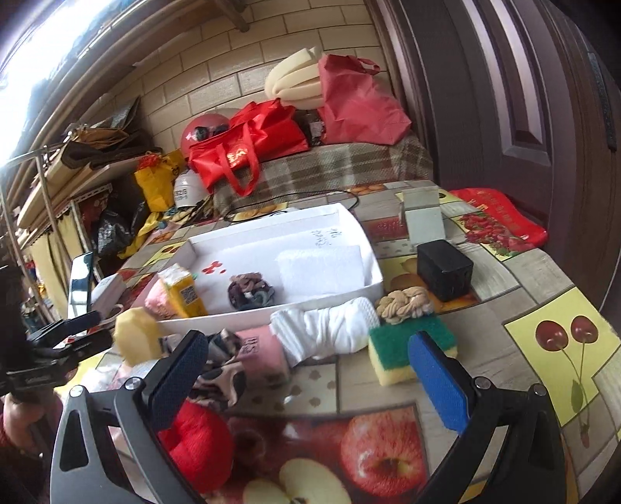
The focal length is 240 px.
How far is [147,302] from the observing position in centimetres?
25.3

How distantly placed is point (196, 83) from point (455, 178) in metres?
1.191

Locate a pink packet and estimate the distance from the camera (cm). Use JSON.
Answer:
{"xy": [259, 352], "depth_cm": 17.6}

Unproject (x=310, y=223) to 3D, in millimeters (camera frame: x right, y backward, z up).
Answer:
(5, -423, 69)

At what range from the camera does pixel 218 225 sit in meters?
0.631

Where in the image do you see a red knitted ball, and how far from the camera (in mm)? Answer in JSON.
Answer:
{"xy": [195, 438], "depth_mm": 98}

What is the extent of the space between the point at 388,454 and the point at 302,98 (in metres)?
0.895

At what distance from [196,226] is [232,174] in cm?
20.0

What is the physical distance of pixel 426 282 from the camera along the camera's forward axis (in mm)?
239

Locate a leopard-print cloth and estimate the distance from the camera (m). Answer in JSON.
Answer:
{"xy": [222, 371], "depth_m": 0.137}

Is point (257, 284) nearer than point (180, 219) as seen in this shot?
Yes

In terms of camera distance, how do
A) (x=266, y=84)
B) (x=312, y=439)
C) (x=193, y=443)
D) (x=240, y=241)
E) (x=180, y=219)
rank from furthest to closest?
(x=180, y=219) → (x=266, y=84) → (x=240, y=241) → (x=312, y=439) → (x=193, y=443)

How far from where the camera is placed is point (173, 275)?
21.3 centimetres

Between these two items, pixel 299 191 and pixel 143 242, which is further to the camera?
pixel 143 242

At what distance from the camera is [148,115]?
2.897 ft

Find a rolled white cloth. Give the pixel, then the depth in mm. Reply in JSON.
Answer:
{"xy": [330, 328], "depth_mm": 180}

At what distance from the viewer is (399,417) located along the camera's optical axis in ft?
0.416

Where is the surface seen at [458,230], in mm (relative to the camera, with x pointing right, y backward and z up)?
(232, -313, 49)

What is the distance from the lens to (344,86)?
1.863 ft

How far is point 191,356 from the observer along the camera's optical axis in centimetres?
8.9

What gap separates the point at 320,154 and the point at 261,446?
0.715m

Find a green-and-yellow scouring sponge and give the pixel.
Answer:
(404, 348)
